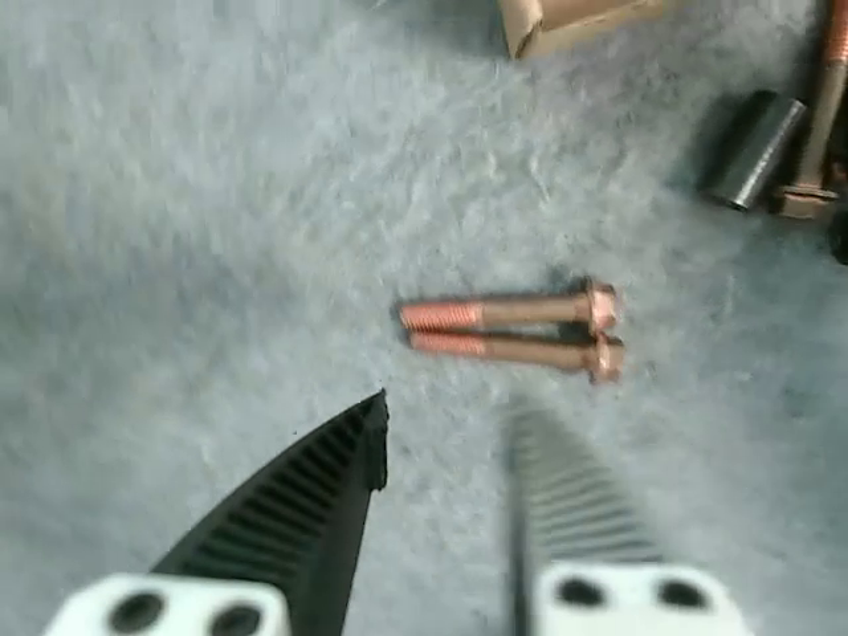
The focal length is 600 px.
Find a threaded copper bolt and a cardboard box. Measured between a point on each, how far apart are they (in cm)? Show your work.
Threaded copper bolt: pixel (592, 305), depth ≈ 20.3 cm
Cardboard box: pixel (539, 27), depth ≈ 14.8 cm
Gap in the image plane ≈ 7.3 cm
Depth gap = 20.3 - 14.8 = 5.5 cm
Straight-line distance = √(gap in the image plane² + depth gap²) = √(7.3² + 5.5²) = 9.1 cm
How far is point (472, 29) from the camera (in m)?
0.195
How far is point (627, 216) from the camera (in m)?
0.205
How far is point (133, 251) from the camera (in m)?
0.232
